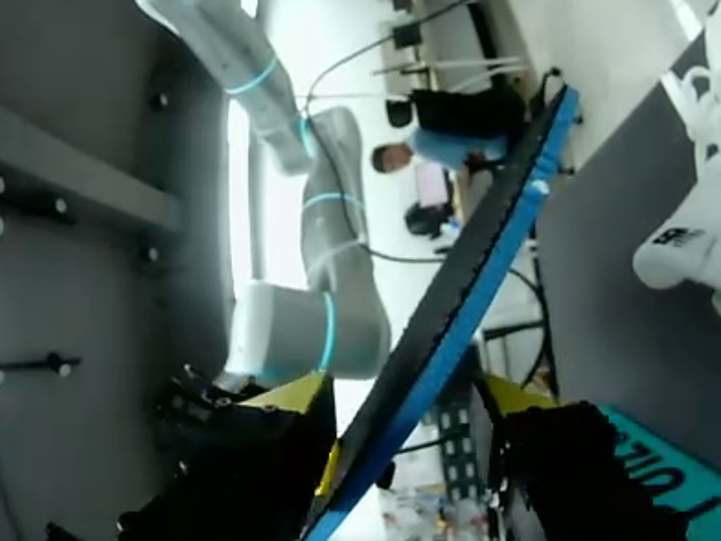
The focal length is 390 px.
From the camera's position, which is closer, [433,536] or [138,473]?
[138,473]

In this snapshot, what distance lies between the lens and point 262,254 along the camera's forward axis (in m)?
3.461

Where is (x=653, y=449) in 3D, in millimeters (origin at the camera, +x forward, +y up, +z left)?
(322, -225, -329)

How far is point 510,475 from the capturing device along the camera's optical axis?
0.243ft

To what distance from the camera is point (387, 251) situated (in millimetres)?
3254

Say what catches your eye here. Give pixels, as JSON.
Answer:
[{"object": "insole", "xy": [475, 236]}]

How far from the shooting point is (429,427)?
2729mm

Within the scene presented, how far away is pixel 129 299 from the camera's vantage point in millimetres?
2698

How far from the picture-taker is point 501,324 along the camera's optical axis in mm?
3033

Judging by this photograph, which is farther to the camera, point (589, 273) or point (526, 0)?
point (526, 0)

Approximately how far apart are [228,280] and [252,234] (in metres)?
0.654

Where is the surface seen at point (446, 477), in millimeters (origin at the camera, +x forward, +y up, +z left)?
(2573, -1568, -590)

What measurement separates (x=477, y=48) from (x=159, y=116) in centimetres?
325.4

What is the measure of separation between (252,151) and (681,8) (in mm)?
3552

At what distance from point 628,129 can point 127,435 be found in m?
3.221

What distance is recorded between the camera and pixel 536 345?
9.766 feet

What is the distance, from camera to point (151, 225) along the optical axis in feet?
9.010
